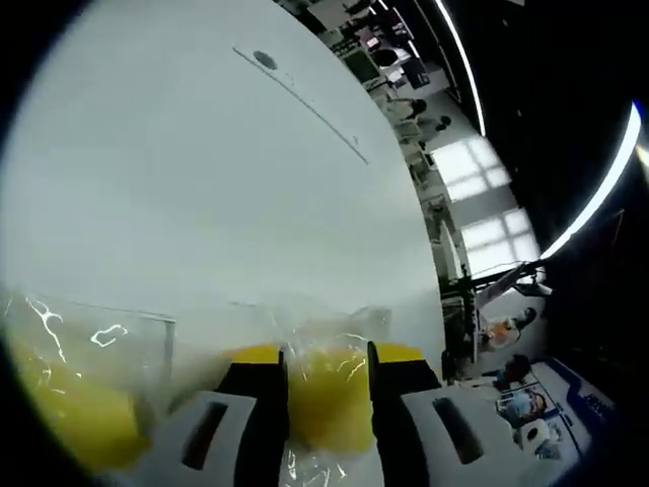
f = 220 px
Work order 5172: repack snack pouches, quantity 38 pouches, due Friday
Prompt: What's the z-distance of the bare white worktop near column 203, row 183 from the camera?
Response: 4.3 inches.

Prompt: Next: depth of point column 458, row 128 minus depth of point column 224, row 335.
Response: 161.4 inches.

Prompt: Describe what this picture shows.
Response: A fisheye view of a gripper with black and grey fingers at a yellow item in clear plastic over a white table, with another yellow item in clear plastic to the left and people and bright windows in the room behind.

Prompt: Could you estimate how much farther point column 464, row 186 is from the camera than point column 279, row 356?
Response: 156.3 inches.

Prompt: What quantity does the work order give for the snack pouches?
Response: 38 pouches

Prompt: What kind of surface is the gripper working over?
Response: A plain white tabletop

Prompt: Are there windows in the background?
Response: Yes, bright ones.

